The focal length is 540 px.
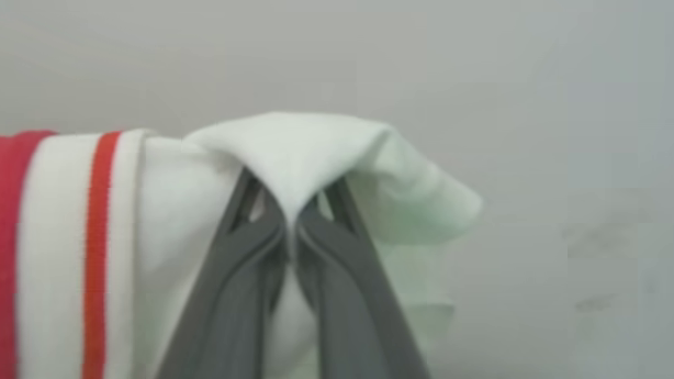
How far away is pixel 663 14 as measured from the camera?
18.29 inches

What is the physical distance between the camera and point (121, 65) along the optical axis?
45.9 centimetres

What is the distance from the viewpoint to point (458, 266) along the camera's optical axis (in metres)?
0.597

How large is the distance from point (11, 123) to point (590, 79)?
0.540m

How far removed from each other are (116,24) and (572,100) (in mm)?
416

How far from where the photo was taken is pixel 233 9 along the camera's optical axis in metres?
0.441

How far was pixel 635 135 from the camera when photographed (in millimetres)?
522

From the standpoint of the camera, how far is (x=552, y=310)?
25.09 inches

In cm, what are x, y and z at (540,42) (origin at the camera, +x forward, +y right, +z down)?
(47.1, 17.7, -12.9)

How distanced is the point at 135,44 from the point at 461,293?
428 millimetres

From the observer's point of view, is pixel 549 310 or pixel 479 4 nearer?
pixel 479 4

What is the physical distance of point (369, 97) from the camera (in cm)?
48.9

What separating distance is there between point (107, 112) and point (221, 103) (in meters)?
0.109

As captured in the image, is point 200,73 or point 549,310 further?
point 549,310

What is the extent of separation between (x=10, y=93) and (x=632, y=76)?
57.1cm

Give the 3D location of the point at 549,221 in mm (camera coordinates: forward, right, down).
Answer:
(569, 213, 30)

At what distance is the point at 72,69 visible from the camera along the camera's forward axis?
18.03 inches

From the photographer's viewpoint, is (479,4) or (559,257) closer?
(479,4)

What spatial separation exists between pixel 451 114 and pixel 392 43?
0.090 metres

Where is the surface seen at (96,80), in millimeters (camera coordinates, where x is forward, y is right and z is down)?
(465, -221, -99)

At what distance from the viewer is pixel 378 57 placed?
470mm
